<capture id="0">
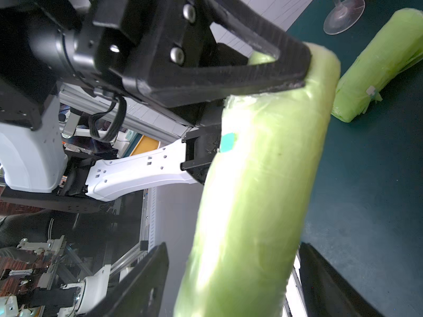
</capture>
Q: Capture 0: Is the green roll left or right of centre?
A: right
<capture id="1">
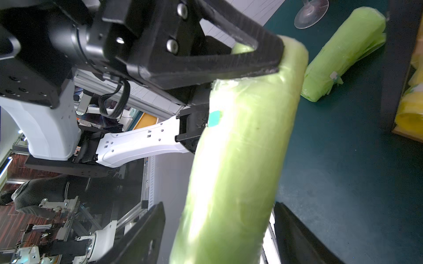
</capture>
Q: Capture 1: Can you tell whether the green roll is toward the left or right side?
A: right
